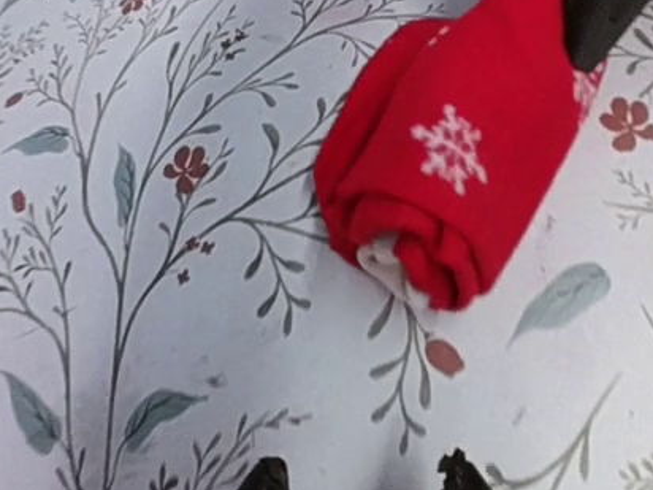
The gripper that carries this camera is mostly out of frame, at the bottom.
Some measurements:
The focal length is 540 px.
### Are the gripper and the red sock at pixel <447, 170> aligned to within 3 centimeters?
nope

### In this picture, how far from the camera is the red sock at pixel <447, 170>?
around 9.9 centimeters

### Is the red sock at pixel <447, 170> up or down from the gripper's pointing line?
up

